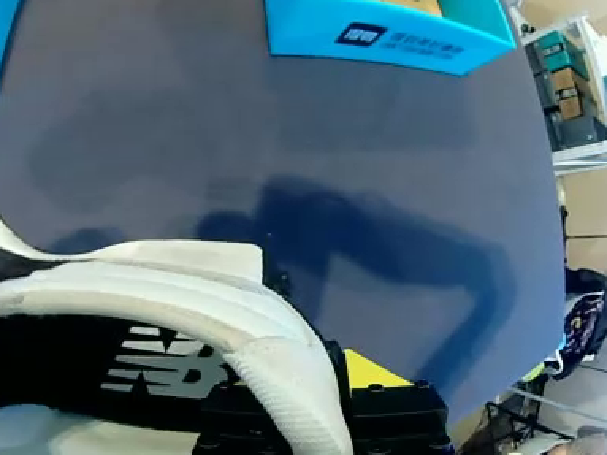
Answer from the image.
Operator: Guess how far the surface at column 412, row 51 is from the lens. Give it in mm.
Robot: 434 mm.
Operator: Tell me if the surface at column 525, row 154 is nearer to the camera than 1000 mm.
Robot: Yes.
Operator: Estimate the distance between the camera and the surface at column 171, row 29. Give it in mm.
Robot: 371 mm.
